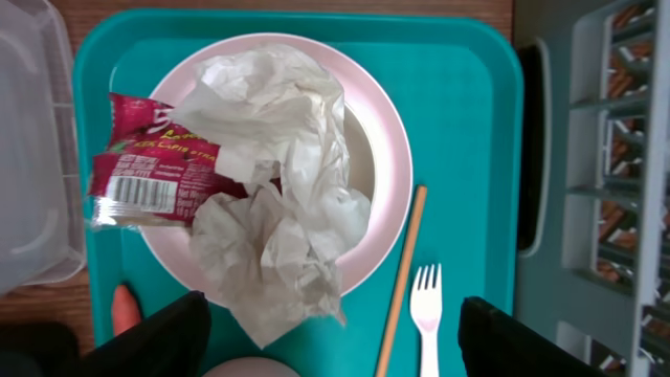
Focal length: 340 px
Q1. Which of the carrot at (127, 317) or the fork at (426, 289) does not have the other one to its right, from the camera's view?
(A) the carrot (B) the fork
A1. B

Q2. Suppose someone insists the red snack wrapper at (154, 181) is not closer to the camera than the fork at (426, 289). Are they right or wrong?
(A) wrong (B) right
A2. A

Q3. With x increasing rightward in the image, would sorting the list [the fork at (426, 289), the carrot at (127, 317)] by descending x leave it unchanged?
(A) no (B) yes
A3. B

